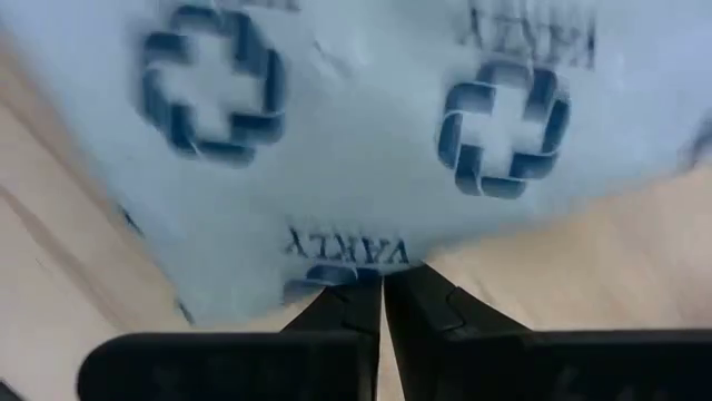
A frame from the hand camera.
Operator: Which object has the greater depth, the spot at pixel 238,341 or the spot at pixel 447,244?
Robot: spot at pixel 447,244
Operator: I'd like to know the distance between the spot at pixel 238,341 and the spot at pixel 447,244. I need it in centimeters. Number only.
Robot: 5.1
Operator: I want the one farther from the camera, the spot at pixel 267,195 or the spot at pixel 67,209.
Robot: spot at pixel 67,209
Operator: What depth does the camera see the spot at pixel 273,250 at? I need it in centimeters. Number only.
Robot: 7.5
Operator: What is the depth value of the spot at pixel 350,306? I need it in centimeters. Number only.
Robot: 6.6
